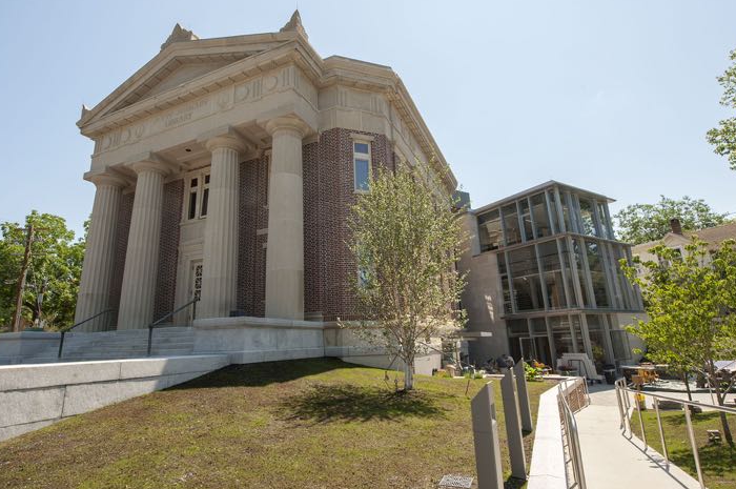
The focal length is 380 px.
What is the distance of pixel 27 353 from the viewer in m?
11.9

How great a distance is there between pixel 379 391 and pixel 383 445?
3549 mm

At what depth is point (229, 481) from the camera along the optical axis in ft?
13.4

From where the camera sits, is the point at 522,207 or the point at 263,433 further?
the point at 522,207

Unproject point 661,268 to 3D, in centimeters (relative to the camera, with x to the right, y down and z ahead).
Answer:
(807, 67, 1056)

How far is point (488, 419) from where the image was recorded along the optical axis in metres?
2.87

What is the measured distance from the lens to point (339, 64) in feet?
56.4

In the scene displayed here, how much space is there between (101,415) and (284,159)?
416 inches

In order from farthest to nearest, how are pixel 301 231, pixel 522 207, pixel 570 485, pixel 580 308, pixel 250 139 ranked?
pixel 522 207 > pixel 580 308 > pixel 250 139 > pixel 301 231 > pixel 570 485

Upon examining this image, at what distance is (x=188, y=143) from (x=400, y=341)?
13292 mm

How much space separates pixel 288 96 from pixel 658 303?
14063 millimetres

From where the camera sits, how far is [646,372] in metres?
20.0

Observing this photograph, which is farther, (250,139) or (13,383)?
(250,139)

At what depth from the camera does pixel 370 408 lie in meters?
7.48

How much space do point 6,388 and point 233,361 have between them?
496 cm

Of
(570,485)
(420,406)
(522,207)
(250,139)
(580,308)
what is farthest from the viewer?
(522,207)

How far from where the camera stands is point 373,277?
1017 cm

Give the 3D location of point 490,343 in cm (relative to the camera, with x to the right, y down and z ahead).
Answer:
(885, 717, 2745)

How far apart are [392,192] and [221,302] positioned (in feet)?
26.0

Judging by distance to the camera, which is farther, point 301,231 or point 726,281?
point 301,231

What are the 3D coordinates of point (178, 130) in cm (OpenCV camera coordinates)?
(-860, -513, 1719)

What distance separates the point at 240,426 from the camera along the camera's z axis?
5776 millimetres

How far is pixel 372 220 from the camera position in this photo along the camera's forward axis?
10307 millimetres
